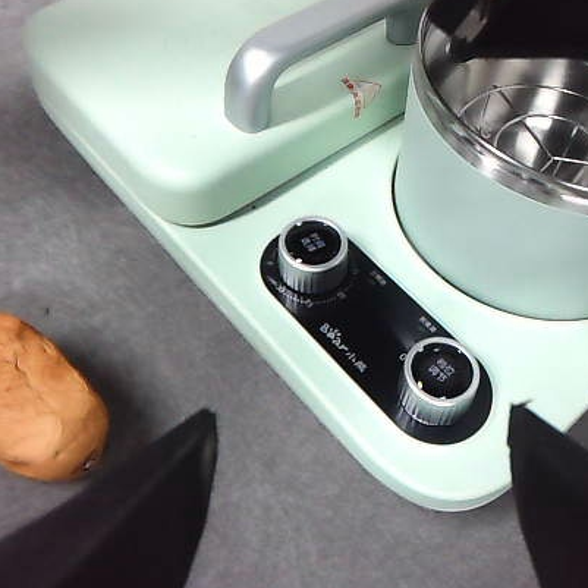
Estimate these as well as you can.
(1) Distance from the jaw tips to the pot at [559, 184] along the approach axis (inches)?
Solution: 5.6
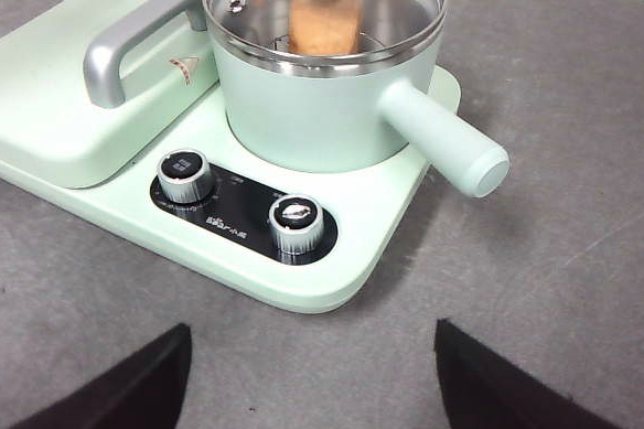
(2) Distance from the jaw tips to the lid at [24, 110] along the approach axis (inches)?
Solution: 9.6
